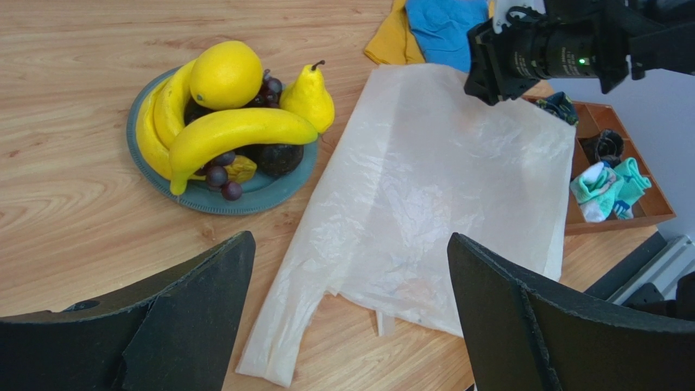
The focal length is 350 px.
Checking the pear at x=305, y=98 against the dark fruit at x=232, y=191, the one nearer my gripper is the dark fruit.
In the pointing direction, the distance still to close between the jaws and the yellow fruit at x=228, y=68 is 24.5 centimeters.
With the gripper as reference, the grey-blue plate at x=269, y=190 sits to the left.
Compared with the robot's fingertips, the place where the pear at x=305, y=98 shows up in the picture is higher.
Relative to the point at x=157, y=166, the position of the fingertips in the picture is lower.
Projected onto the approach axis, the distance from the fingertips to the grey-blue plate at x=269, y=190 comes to 19.5 centimeters.
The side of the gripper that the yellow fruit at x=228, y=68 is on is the left.
